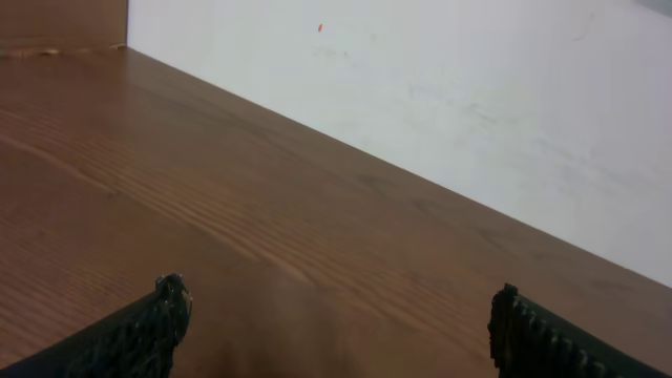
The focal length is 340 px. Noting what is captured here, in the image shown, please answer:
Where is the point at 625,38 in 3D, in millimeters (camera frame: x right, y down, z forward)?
(395, -207, 465)

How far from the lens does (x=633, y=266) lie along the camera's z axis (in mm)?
599

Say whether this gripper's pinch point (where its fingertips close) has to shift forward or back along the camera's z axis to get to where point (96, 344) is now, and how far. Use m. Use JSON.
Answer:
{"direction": "back", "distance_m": 0.027}

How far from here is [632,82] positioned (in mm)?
484

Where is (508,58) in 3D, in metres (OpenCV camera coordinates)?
(0.254, -0.195, 0.505)

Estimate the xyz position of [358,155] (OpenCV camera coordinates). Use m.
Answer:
(0.036, -0.058, 0.598)

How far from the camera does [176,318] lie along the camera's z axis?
0.310ft

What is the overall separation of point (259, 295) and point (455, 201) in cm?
40.2

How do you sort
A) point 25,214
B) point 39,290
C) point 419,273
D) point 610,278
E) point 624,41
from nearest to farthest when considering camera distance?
1. point 39,290
2. point 25,214
3. point 419,273
4. point 624,41
5. point 610,278

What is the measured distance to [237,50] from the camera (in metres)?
0.596

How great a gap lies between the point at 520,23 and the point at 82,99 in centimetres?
61.0

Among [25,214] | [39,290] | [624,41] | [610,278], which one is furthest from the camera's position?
[610,278]

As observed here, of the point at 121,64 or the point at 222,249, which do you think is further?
the point at 121,64

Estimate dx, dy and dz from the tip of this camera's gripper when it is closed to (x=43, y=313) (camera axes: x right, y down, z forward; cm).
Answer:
(-19.2, 4.8, 12.6)

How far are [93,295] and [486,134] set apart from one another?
0.551 meters

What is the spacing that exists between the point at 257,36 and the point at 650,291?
780 millimetres

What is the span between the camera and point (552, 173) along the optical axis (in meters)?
0.562

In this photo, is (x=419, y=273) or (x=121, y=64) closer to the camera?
(x=419, y=273)

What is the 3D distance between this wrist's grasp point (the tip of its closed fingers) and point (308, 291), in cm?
22.8

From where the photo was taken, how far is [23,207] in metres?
0.280

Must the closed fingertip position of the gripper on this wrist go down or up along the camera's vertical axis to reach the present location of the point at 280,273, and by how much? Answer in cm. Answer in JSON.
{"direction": "down", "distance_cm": 4.6}

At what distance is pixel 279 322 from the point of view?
0.277 meters

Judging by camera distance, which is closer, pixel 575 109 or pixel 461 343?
pixel 461 343

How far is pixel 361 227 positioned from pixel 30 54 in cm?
54.0

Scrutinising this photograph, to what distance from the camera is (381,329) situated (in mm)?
307

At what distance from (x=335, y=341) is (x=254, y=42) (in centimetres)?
50.3

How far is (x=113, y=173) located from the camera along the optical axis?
351 millimetres
